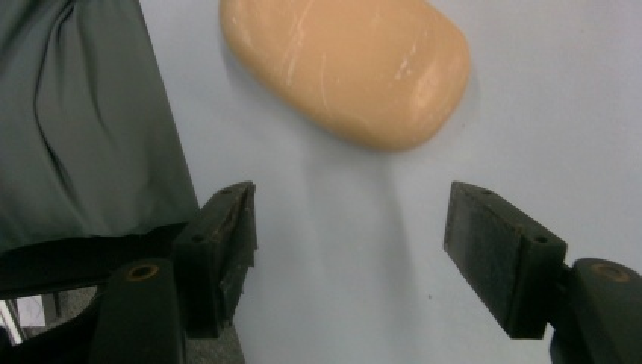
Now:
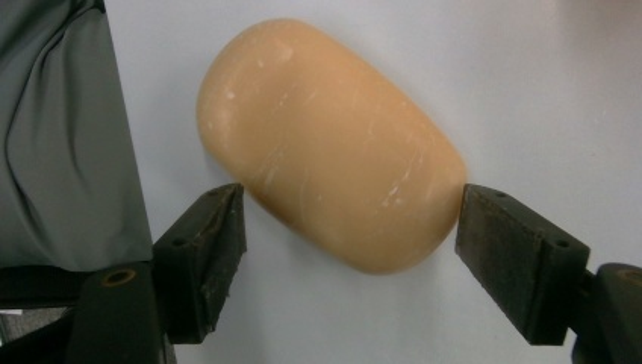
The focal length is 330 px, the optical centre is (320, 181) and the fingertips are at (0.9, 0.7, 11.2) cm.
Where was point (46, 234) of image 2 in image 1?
[78, 198]
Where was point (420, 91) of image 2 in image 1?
out of view
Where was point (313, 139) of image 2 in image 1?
[327, 24]
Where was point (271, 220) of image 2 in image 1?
[292, 117]
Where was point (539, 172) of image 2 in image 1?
[534, 54]
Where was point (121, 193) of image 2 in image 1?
[145, 138]
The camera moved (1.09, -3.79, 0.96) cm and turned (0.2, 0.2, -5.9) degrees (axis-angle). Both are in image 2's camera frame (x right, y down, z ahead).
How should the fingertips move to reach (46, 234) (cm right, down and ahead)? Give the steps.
Match in image 1: (78, 198)
Lens distortion: small
Corrected for the turn = (78, 198) rotated by (-0.2, -0.2, 5.9) degrees = (76, 174)
Shift in y = 174 - 234 = -60 px
Pixels from centre = 174 - 181 = -7 px
Depth = (focal length · move down - pixels from centre · move ahead) / shift = (330 · (-3.79) - (-7) · 0.96) / (-60) = (-1250.7 - (-6.72)) / (-60) = -1243.98 / (-60) = 20.7 cm
Right of the camera ≈ -17.4 cm
Down from the camera ≈ 3.3 cm
Offset = (right, down, depth) - fingertips = (-17.4, 3.3, 20.7) - (0.9, 0.7, 11.2) = (-18.3, 2.6, 9.5) cm
Would the fingertips close on that exact spot? no
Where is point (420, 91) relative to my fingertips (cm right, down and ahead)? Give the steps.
Match in image 1: out of view, so can't triangulate
Depth ≈ 12.0 cm
Right of the camera = (x - centre x) · depth / focal length = (420 - 320) · 12.0 / 330 = 3.6 cm
Down from the camera = (y - centre y) · depth / focal length = (91 - 181) · 12.0 / 330 = -3.3 cm
Offset = (right, down, depth) - fingertips = (3.6, -3.3, 12.0) - (0.9, 0.7, 11.2) = (2.7, -4.0, 0.8) cm
Would the fingertips close on that exact spot? no
